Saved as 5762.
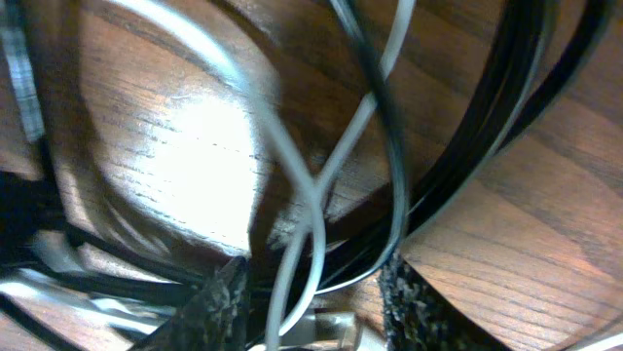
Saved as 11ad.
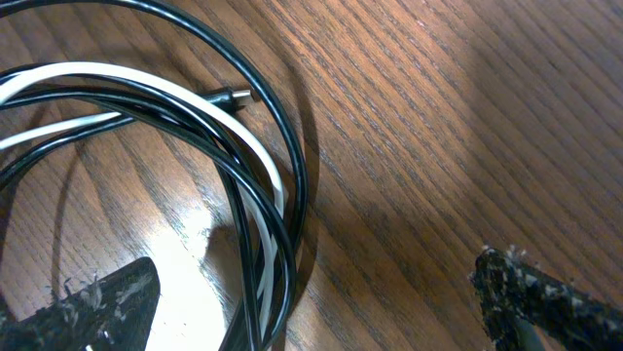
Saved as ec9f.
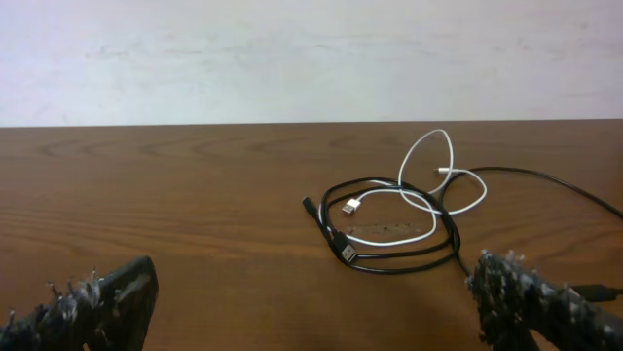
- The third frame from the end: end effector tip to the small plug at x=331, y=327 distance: 2.9 centimeters
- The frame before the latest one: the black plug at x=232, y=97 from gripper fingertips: 7.3 centimeters
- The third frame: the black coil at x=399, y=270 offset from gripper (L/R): 8.6 centimeters to the right
